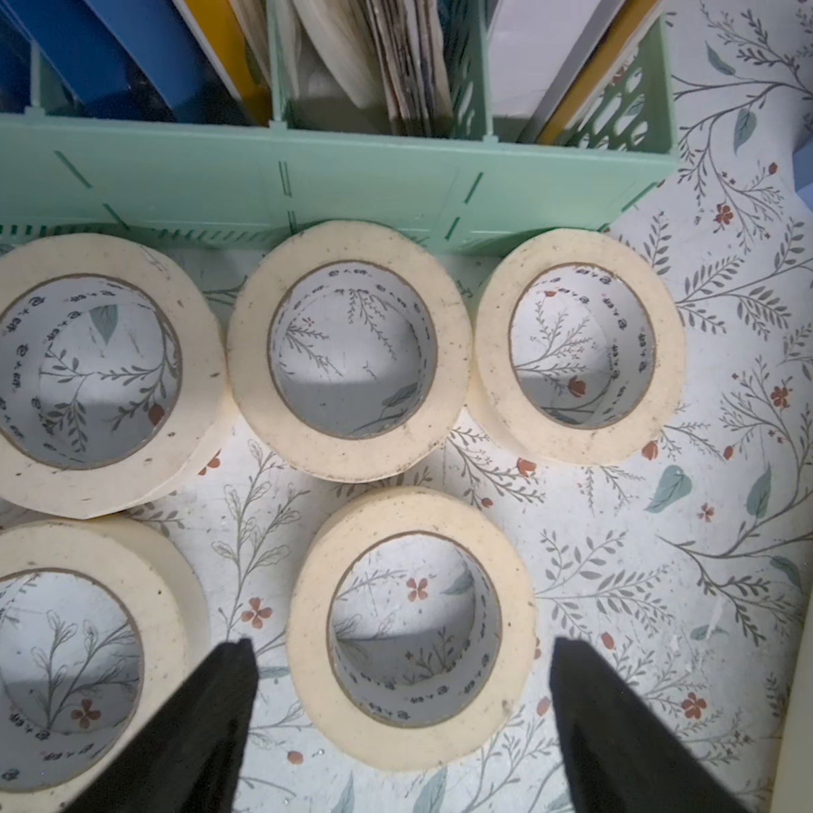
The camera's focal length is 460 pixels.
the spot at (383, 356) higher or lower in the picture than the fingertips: higher
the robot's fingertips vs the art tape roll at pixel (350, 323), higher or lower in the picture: lower
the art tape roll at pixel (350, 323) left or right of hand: left
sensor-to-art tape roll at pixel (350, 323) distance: 25.0 cm
